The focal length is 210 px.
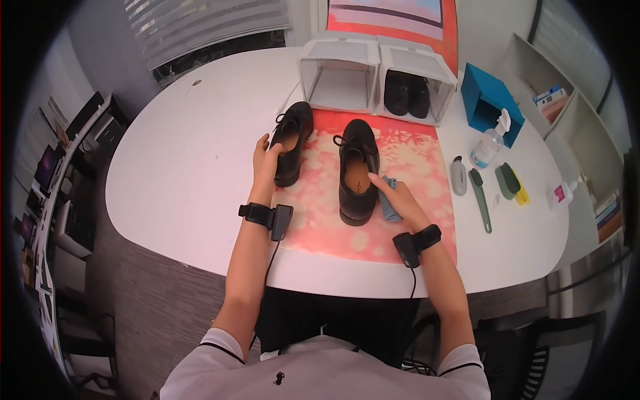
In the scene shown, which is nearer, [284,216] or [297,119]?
[284,216]

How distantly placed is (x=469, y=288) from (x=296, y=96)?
75.5cm

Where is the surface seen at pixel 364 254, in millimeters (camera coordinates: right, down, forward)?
(79, 111, 394)

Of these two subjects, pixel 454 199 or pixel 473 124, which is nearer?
pixel 454 199

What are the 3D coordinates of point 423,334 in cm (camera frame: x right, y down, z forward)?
(29.2, 40.3, 46.0)

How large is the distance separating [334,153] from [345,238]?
8.87 inches

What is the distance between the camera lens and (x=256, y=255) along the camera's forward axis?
1.130 feet

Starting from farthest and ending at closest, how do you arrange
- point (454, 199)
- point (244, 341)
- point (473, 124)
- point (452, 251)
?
point (473, 124) > point (454, 199) > point (452, 251) > point (244, 341)

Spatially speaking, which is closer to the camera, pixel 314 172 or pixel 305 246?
pixel 305 246

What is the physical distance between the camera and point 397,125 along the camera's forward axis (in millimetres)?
566

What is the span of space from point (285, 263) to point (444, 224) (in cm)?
36.0

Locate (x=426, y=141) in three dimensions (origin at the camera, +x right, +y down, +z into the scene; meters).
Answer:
(0.300, -0.172, 0.536)

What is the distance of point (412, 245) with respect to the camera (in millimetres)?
350

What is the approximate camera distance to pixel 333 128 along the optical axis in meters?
0.563

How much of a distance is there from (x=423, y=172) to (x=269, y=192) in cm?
37.8

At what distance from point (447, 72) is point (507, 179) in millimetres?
367

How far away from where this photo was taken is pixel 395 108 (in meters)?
0.572

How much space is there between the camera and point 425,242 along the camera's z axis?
34.0cm

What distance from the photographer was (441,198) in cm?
44.4

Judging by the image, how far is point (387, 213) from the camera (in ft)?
1.292

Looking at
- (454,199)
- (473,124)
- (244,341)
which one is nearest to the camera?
(244,341)

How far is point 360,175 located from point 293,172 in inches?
5.82

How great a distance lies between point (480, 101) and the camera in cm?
48.4
